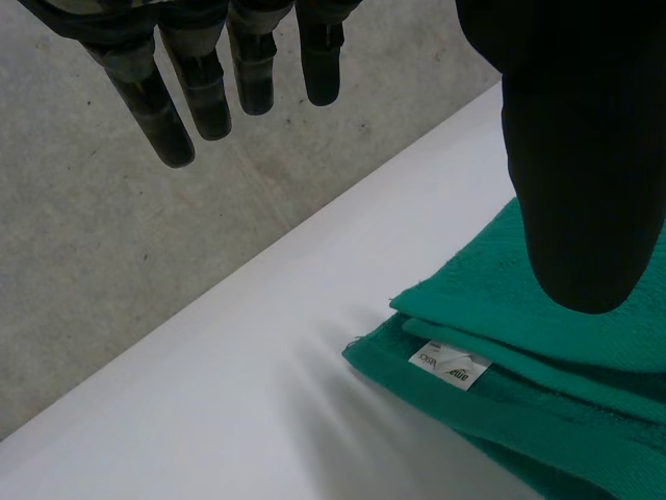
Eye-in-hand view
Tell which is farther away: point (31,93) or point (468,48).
point (468,48)

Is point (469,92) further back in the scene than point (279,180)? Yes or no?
Yes.

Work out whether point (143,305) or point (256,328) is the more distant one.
point (143,305)

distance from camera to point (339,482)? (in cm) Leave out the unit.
21.4

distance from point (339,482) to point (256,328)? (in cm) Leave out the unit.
23.8

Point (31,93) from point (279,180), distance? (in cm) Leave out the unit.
35.5

